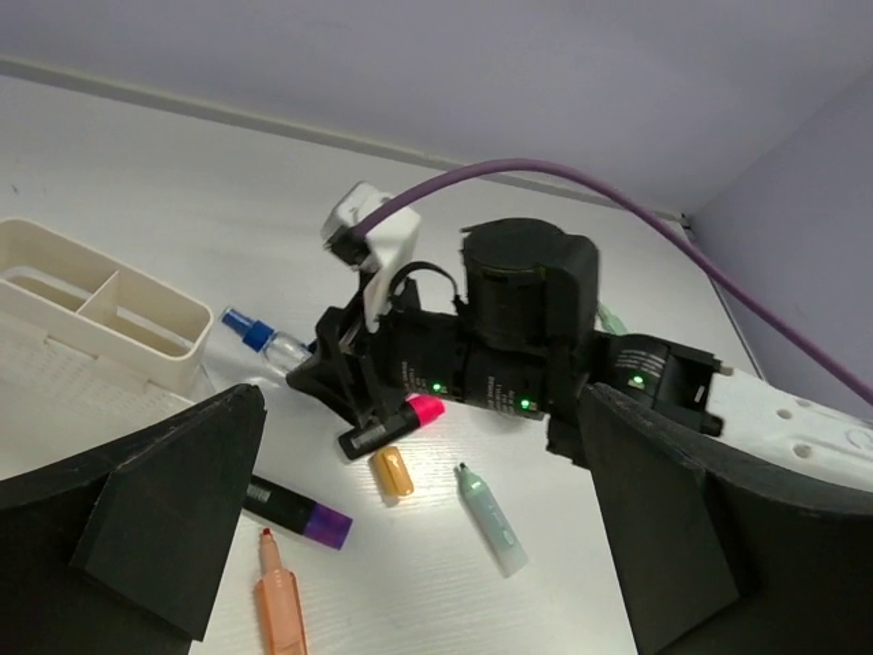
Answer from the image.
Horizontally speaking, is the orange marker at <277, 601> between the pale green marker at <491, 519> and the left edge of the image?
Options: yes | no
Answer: yes
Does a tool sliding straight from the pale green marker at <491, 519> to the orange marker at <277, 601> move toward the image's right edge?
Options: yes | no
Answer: no
